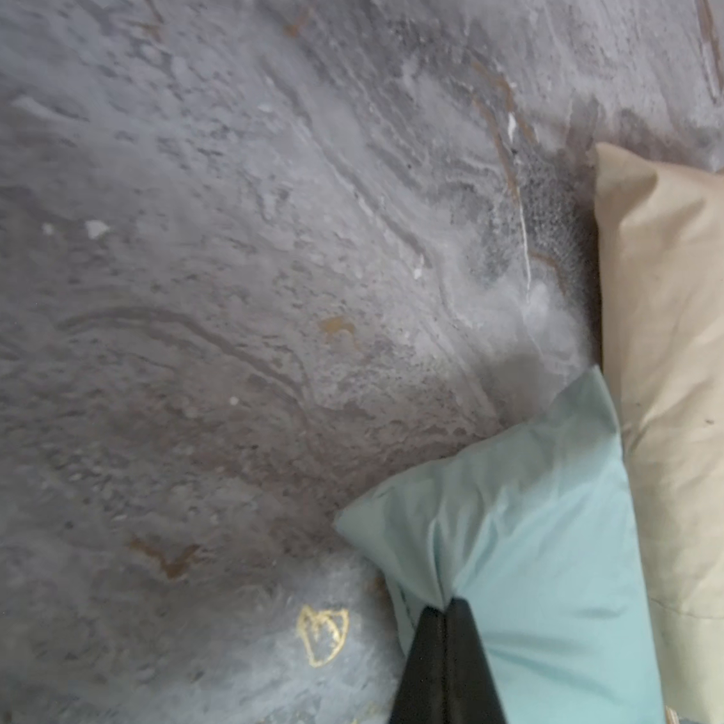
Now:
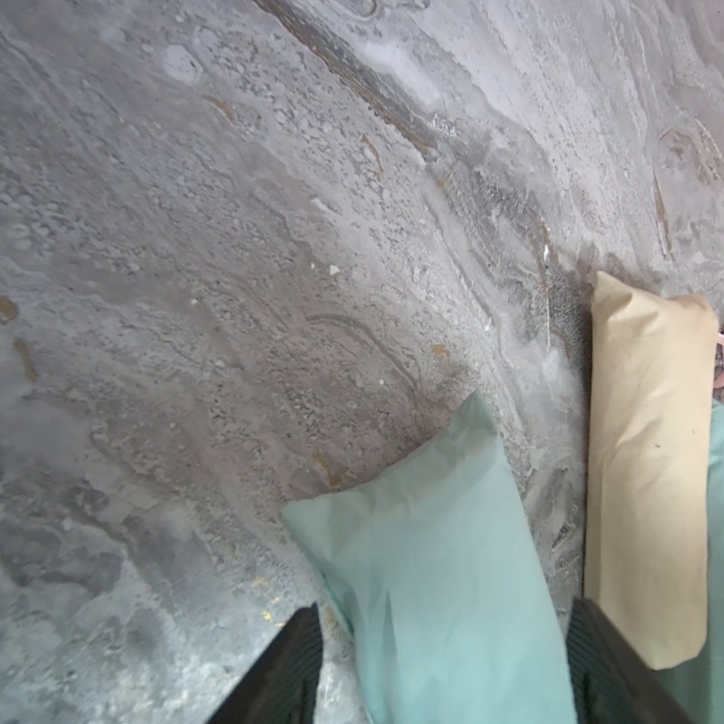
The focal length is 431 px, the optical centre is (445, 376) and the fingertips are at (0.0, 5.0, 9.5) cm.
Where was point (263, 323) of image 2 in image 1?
out of view
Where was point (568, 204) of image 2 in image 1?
[544, 35]
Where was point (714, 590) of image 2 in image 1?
out of view
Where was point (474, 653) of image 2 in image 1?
out of view
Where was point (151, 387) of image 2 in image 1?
out of view
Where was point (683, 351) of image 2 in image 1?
out of view
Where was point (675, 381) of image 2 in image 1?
out of view
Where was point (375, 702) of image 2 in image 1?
out of view
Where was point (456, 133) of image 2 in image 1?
out of view
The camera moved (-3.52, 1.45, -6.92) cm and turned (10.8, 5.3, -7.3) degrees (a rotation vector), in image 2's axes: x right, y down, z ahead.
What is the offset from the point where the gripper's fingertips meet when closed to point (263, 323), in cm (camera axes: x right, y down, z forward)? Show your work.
In image 1: out of view, so can't triangulate
Depth by eye ≈ 14.0 cm
Right of the camera = (x - centre x) · depth / focal length = (263 - 445) · 14.0 / 431 = -5.9 cm
Down from the camera = (y - centre y) · depth / focal length = (323 - 376) · 14.0 / 431 = -1.7 cm
Offset = (right, down, depth) - fingertips = (-5.9, -1.7, 14.0) - (0.0, 5.0, 9.5) = (-5.9, -6.7, 4.5) cm
Between the fingers? no
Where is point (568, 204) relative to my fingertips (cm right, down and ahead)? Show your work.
In image 1: (544, 35)
Lens distortion: small
Without the rotation = (544, 35) rotated by (-10.8, -5.3, 7.3) degrees = (526, 166)
Parallax in x = 526 - 568 = -42 px
Pixels from centre = 526 - 445 = 81 px
Depth = (focal length · move right - pixels from centre · move ahead) / parallax = (431 · (-3.52) - 81 · (-6.92)) / (-42) = (-1517.12 - (-560.52)) / (-42) = -956.6 / (-42) = 22.8 cm
Right of the camera ≈ 6.5 cm
Down from the camera ≈ -8.6 cm
Offset = (right, down, depth) - fingertips = (6.5, -8.6, 22.8) - (0.0, 5.0, 9.5) = (6.5, -13.6, 13.3) cm
Between the fingers? no
